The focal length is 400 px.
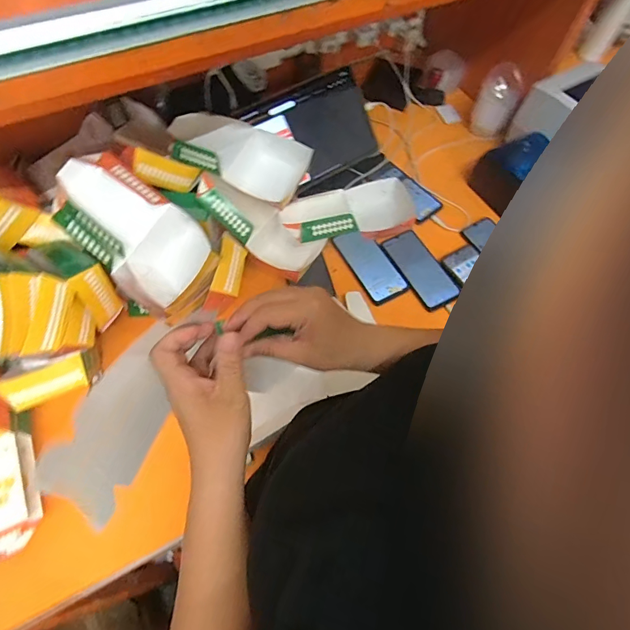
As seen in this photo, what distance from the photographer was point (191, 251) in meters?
0.606

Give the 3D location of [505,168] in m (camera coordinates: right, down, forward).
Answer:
(0.360, -0.276, 0.746)

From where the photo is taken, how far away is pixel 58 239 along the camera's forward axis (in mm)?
591

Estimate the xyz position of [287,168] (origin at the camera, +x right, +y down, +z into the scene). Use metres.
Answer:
(-0.045, -0.243, 0.657)

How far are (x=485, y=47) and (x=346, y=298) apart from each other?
2.651 feet

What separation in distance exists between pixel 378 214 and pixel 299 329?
0.487m

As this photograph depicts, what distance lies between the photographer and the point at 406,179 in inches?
32.09

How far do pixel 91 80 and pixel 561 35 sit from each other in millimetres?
1149

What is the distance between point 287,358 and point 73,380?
13.68 inches

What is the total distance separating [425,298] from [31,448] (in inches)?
25.08

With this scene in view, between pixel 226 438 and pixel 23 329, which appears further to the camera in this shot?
pixel 23 329

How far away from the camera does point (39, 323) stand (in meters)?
0.504

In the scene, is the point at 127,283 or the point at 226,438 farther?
the point at 127,283

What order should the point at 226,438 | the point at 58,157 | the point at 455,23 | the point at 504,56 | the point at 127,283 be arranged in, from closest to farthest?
the point at 226,438 → the point at 127,283 → the point at 58,157 → the point at 455,23 → the point at 504,56

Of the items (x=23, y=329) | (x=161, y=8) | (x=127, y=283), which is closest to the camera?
(x=161, y=8)

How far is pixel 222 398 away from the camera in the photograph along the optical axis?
32.1cm

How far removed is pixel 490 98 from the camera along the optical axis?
32.85 inches

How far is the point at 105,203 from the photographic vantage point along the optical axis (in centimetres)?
56.8

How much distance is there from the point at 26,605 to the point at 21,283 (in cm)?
40.1

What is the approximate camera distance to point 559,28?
3.164 feet

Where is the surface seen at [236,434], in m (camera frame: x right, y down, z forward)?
(-0.062, 0.095, 0.323)

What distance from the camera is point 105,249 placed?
56.6 cm

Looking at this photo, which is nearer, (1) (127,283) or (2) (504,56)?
(1) (127,283)
